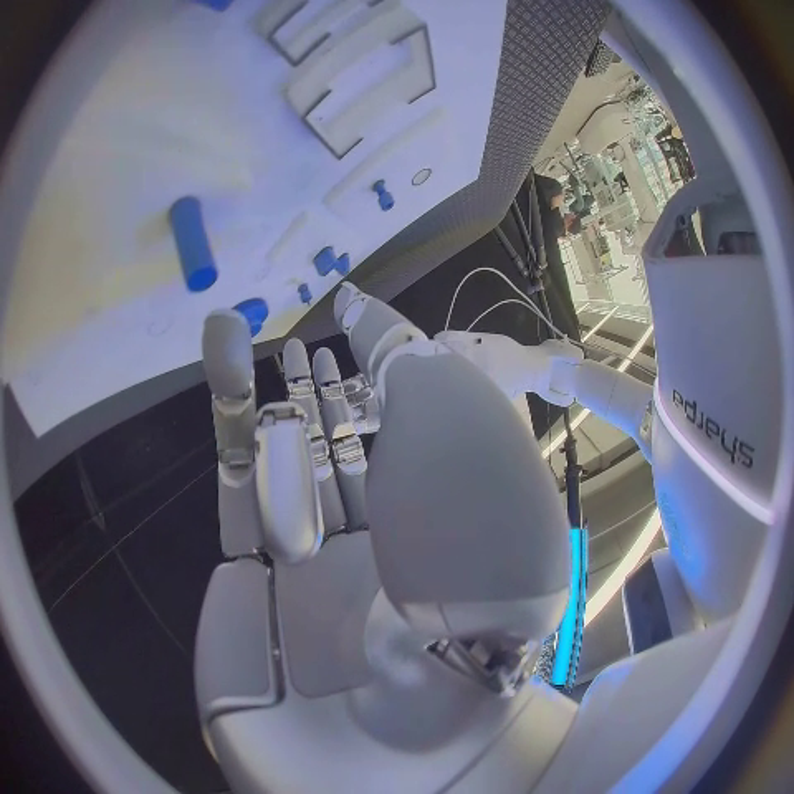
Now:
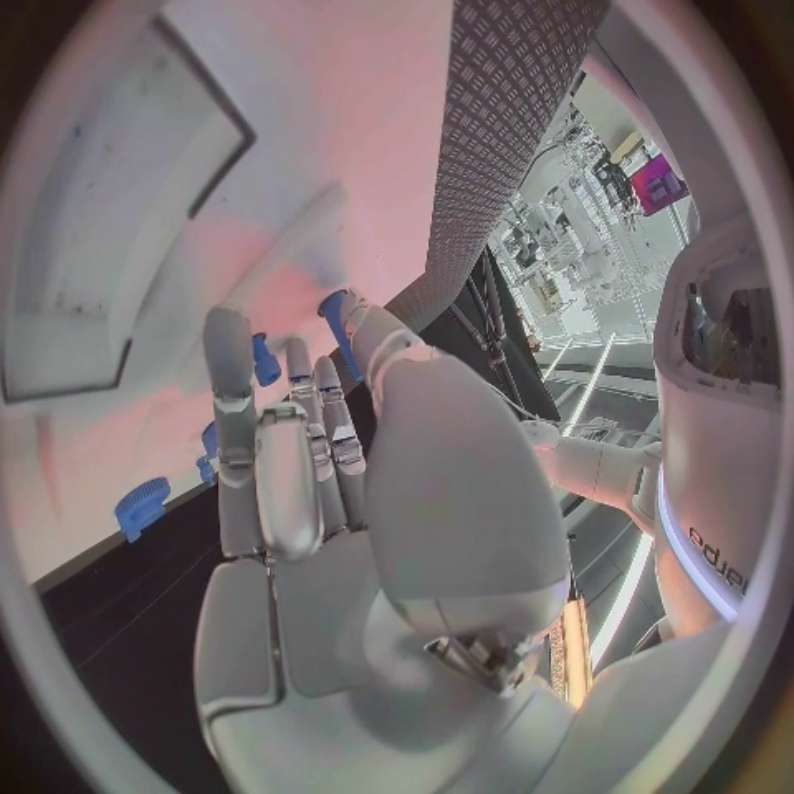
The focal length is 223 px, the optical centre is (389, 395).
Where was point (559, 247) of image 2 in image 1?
[615, 206]
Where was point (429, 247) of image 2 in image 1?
[483, 158]
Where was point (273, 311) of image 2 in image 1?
[394, 167]
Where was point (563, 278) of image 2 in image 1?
[615, 239]
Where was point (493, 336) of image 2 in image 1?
[534, 265]
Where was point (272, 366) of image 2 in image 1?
[390, 197]
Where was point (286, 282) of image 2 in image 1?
[407, 151]
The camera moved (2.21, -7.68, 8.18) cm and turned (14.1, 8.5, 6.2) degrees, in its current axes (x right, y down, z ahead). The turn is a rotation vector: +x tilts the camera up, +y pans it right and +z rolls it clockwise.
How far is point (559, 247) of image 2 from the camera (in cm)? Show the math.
Match in image 1: (615, 206)
Lens distortion: too large to triangulate
Estimated depth ≈ 242.3 cm
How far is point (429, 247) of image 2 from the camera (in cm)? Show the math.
Match in image 1: (483, 158)
Lens distortion: too large to triangulate
Estimated depth ≈ 17.5 cm
